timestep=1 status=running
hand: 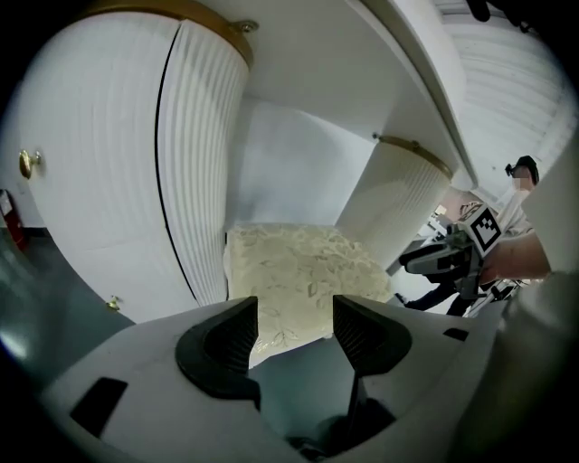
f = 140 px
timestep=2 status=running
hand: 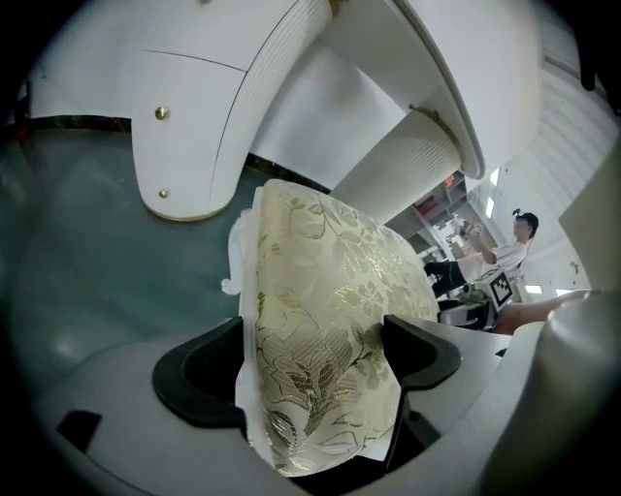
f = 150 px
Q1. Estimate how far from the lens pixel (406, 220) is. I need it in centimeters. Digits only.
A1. 92.8

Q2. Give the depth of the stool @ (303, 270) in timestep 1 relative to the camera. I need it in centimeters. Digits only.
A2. 21.4

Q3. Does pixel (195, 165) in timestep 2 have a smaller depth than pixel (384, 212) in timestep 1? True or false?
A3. True

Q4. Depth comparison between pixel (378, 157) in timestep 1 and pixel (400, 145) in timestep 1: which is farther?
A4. pixel (378, 157) in timestep 1

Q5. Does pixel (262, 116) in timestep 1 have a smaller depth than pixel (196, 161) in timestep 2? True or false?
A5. False

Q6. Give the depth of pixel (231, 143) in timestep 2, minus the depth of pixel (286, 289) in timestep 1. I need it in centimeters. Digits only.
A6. 3.8

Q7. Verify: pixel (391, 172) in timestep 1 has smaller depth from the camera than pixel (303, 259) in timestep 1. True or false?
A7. False

